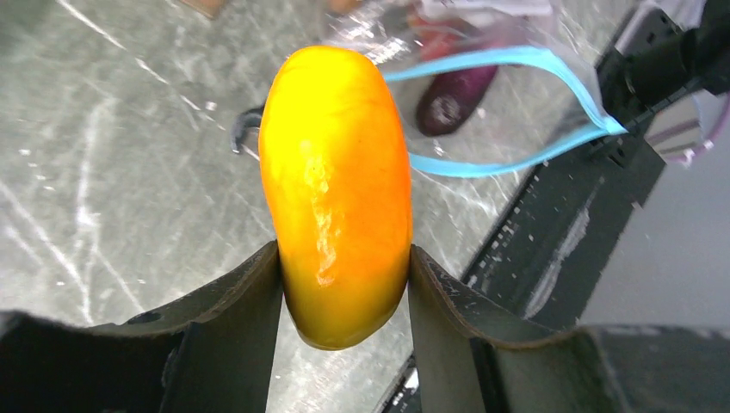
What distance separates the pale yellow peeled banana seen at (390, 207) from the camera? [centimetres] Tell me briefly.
I don't see a pale yellow peeled banana.
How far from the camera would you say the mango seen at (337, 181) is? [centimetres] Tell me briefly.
Depth: 11.8 cm.
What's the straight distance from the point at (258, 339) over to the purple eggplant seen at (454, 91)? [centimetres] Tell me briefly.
About 25.5 cm, straight-line.
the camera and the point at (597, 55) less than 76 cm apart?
yes
